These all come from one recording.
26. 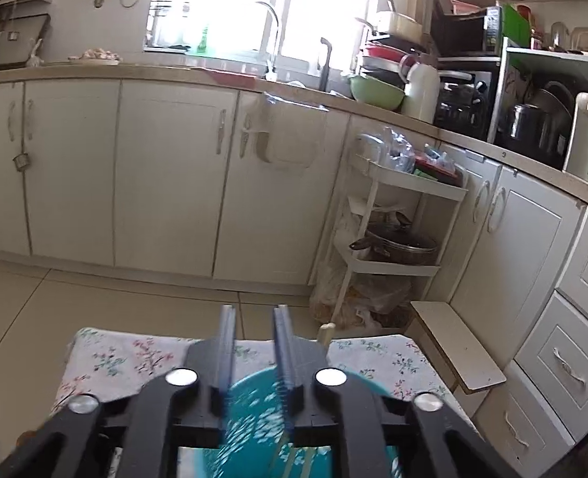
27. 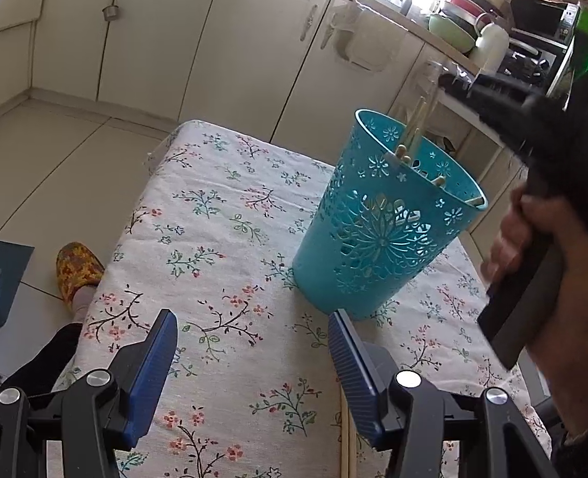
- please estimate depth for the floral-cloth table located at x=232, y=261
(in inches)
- 11.3 in
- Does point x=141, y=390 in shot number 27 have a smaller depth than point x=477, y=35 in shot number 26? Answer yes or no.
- Yes
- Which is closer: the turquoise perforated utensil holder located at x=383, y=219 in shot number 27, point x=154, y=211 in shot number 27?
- The turquoise perforated utensil holder located at x=383, y=219 in shot number 27
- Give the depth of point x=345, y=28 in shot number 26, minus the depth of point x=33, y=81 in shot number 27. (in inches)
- 18.7 in
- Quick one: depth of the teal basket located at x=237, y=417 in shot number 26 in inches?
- 6.9 in
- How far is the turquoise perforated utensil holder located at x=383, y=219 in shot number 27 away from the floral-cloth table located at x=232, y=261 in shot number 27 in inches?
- 5.5 in
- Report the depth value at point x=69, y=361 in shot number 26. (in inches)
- 11.3 in
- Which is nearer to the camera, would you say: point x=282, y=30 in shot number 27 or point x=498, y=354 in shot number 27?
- Point x=498, y=354 in shot number 27
